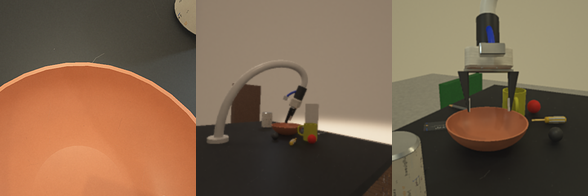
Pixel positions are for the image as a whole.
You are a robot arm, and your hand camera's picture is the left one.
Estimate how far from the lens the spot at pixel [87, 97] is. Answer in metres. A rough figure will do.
0.19 metres.
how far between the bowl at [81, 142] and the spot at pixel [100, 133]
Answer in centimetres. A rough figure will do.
2 centimetres.
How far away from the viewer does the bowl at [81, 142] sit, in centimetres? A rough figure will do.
19 centimetres.
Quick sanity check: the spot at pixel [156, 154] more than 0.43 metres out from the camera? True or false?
False.
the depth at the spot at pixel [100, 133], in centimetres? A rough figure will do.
20 centimetres.
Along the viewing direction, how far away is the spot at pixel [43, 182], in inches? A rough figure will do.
7 inches.
